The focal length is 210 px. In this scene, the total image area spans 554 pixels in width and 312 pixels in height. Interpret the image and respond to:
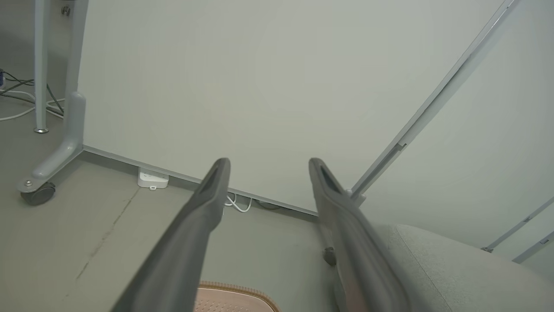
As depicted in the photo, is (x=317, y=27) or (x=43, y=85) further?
(x=43, y=85)

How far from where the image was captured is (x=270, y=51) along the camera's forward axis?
558 mm

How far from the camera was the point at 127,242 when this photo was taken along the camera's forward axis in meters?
0.539

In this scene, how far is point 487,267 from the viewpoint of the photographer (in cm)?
55.2

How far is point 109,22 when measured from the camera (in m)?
0.479

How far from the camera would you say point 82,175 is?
62.4cm

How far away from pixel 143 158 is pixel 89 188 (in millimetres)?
167

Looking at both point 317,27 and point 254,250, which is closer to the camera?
point 317,27

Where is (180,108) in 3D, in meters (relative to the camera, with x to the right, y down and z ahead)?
(-0.279, -0.119, 0.606)

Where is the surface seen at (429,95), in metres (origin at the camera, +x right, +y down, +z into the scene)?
(0.502, -0.175, 0.685)

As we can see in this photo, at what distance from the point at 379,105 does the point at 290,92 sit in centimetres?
30.1

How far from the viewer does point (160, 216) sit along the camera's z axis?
0.645 meters

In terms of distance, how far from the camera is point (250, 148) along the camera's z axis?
0.704 metres

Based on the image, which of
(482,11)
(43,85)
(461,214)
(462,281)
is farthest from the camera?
(461,214)

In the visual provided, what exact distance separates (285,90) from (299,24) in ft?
0.563

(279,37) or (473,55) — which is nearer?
(279,37)

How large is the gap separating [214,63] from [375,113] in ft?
1.711

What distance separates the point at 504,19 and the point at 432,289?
0.771m

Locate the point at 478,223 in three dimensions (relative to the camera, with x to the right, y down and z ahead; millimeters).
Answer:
(1093, 407, 1104)

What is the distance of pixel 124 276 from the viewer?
0.476 metres

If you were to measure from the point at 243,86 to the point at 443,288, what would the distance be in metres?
0.670

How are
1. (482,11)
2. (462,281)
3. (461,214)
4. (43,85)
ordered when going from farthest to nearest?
(461,214), (43,85), (482,11), (462,281)

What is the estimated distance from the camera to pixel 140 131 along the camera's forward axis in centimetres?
62.6
